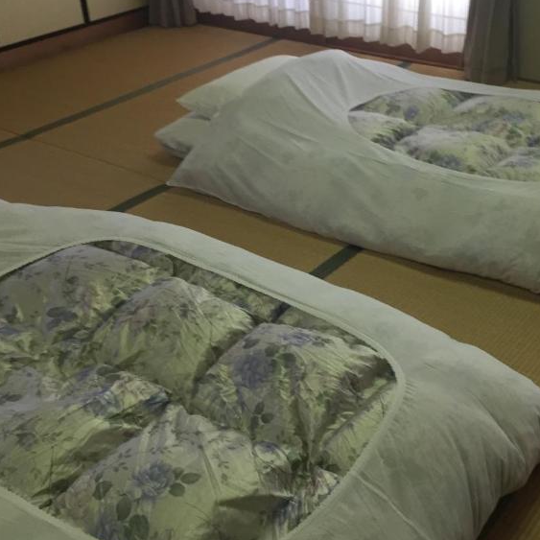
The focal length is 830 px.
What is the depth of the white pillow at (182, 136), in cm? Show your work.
Edges: (197, 115), (172, 154)
Real span ≈ 18.4 cm
Apparent span = sqrt((197 - 172)^2 + (154 - 115)^2) = 46 px
Depth = focal length * real span / apparent span = 830 * 18.4 / 46 = 332.0 cm
